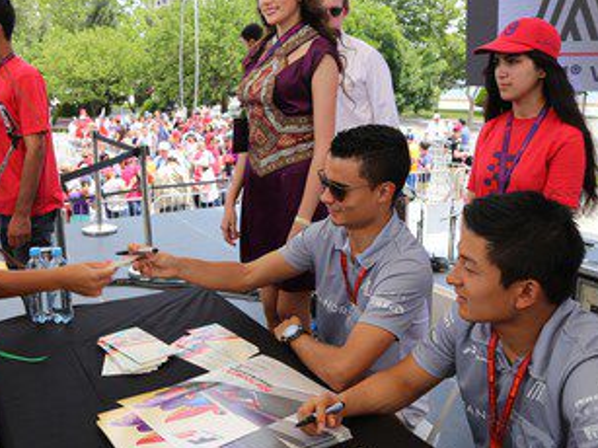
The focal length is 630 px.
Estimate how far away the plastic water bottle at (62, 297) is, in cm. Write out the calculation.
Edges: (58, 246), (63, 323)
Actual size ≈ 23.6 cm
Apparent size = √((63 − 58)² + (323 − 246)²) = 77 px
Depth = focal length × actual size ÷ apparent size = 630 × 23.6 ÷ 77 = 193.1 cm
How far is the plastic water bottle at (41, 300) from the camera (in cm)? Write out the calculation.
Edges: (41, 247), (39, 323)
Actual size ≈ 23.3 cm
Apparent size = √((41 − 39)² + (323 − 247)²) = 76 px
Depth = focal length × actual size ÷ apparent size = 630 × 23.3 ÷ 76 = 193.1 cm
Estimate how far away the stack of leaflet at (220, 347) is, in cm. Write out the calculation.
Edges: (171, 343), (258, 351)
Actual size ≈ 22.9 cm
Apparent size = √((258 − 171)² + (351 − 343)²) = 87 px
Depth = focal length × actual size ÷ apparent size = 630 × 22.9 ÷ 87 = 165.8 cm
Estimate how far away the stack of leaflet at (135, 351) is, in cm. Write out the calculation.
Edges: (103, 361), (175, 350)
Actual size ≈ 18.7 cm
Apparent size = √((175 − 103)² + (361 − 350)²) = 73 px
Depth = focal length × actual size ÷ apparent size = 630 × 18.7 ÷ 73 = 161.4 cm
